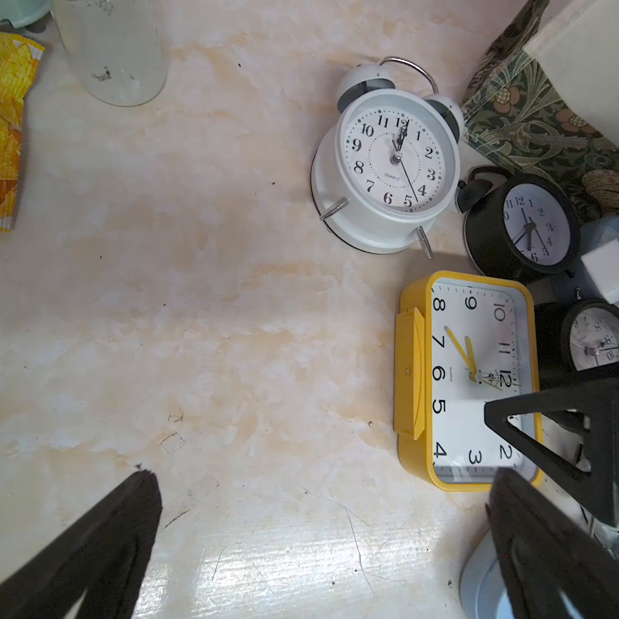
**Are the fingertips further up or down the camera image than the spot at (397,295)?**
down

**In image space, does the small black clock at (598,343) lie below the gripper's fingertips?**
no

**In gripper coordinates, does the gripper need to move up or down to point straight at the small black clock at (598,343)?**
down

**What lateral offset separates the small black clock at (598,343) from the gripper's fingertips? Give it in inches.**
right: 9.3 inches

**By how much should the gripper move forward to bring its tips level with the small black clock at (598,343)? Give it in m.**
0.182 meters

